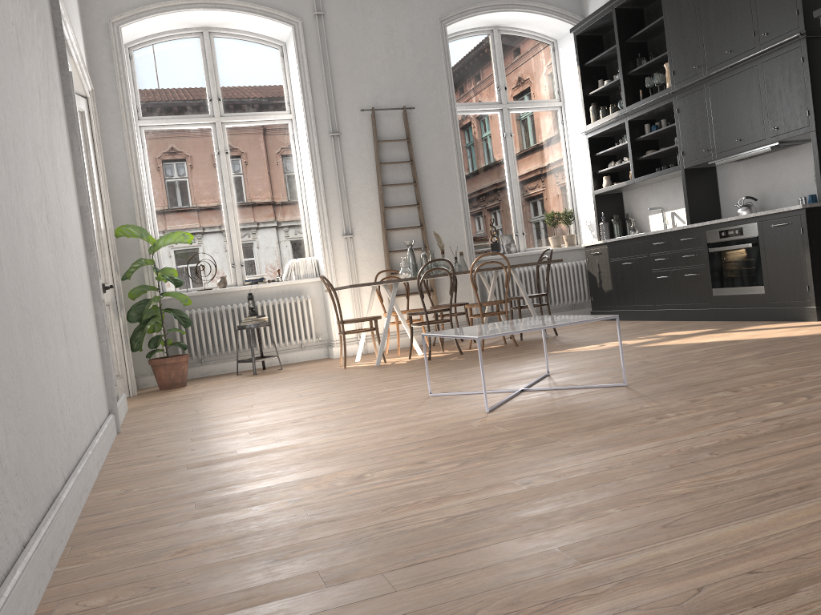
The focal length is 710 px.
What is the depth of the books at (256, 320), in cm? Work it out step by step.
Edge pixels: (242, 320), (268, 318)
Actual size ≈ 27.8 cm
Size in the image = √((268 - 242)² + (320 - 318)²) = 26 px
Distance = focal length × actual size / size in the image = 710 × 27.8 / 26 = 759.2 cm
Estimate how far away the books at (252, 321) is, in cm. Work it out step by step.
Edge pixels: (240, 323), (268, 319)
Actual size ≈ 30.2 cm
Size in the image = √((268 - 240)² + (323 - 319)²) = 28 px
Distance = focal length × actual size / size in the image = 710 × 30.2 / 28 = 765.8 cm
